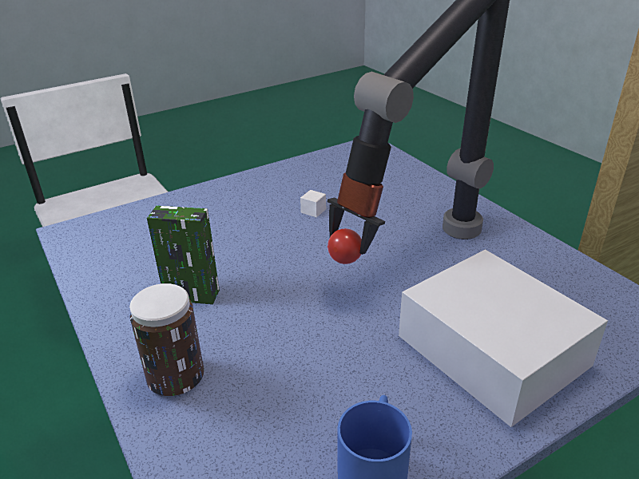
How far is the jar located at x=167, y=338 from where the picture was taken? Answer: 81.1 centimeters or so.
Please tell me the depth of pixel x=320, y=333 as seen from the camera. Answer: Around 98.7 centimeters.
From this vantage point, how far off is pixel x=156, y=257? Answer: Estimated at 101.3 centimeters.
